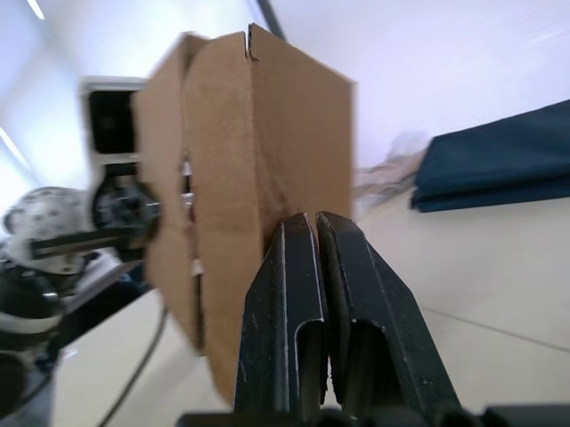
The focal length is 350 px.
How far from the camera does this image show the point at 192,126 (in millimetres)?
107

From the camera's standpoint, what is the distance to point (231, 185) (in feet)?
0.315

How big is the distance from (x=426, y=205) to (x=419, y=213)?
0.60 inches

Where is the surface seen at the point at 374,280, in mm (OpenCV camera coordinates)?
(17, 13, 66)

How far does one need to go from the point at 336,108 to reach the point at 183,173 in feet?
0.220

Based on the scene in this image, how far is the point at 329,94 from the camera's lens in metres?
0.138

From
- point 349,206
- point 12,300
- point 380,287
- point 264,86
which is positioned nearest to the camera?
point 380,287

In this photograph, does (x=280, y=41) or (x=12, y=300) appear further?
(x=12, y=300)

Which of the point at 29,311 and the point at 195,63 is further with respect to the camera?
the point at 29,311

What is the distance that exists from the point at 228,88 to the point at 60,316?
0.289 metres

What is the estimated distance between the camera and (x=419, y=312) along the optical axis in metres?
0.063

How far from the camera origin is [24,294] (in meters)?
0.263

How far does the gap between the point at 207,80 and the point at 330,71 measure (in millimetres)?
61

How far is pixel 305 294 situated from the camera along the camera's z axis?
0.206 ft

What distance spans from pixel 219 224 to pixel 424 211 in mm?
502

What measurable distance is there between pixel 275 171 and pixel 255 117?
0.015 metres

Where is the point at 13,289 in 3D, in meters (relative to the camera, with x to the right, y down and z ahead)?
(-0.206, 0.059, 0.260)

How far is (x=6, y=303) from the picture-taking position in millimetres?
257

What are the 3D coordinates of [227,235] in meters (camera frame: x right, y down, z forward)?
(-0.017, 0.007, 0.101)

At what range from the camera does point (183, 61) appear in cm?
10.7

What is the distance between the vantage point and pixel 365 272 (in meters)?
0.067

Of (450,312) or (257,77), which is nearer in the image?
(257,77)

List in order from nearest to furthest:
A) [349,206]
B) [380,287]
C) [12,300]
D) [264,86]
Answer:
[380,287], [264,86], [349,206], [12,300]
